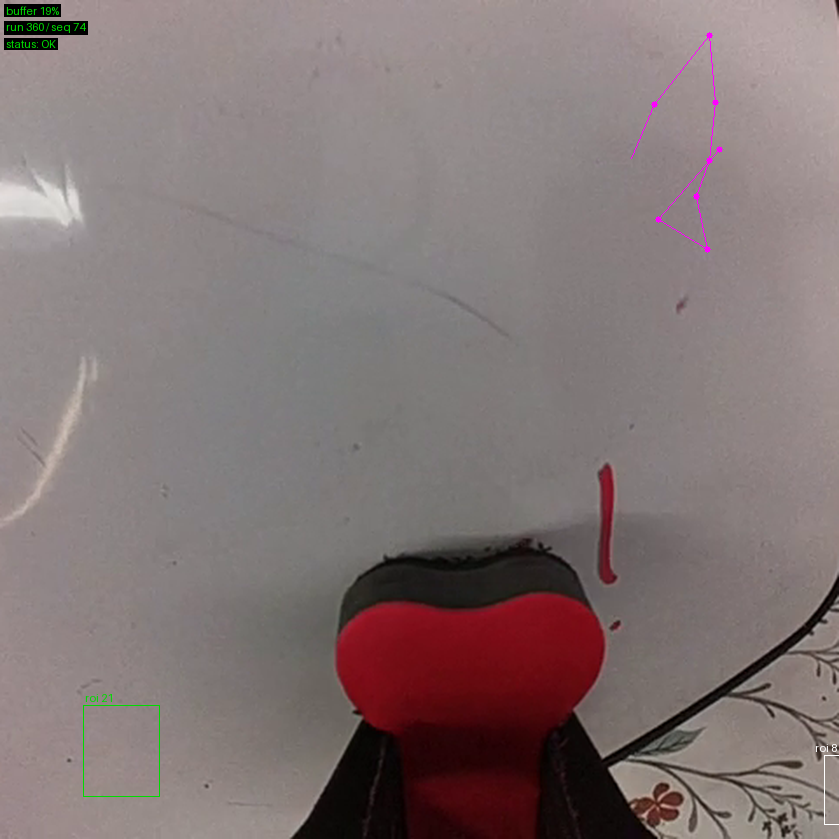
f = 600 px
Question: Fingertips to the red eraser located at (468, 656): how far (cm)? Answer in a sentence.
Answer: Measured at the fingertips, my distance to the red eraser located at (468, 656) is 2.7 cm.

